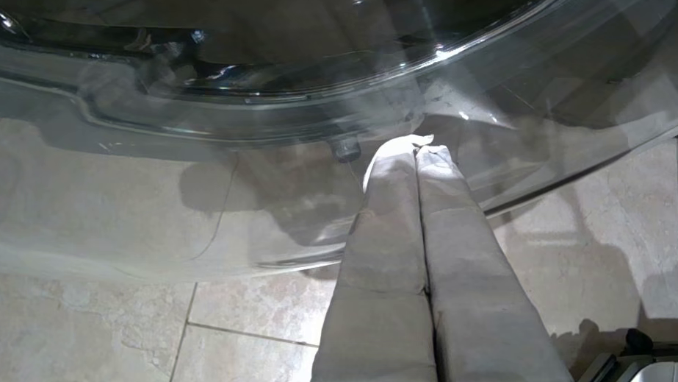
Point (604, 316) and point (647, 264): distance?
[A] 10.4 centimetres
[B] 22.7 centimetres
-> A
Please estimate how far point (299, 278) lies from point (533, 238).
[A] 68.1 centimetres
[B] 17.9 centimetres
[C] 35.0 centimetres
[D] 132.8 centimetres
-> C
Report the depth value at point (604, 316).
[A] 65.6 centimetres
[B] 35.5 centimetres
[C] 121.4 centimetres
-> A
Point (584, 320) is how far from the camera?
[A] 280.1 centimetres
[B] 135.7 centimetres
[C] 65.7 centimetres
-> C
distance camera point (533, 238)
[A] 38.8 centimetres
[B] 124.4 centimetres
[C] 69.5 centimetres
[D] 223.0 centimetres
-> C
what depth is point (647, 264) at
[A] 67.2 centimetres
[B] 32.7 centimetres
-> A
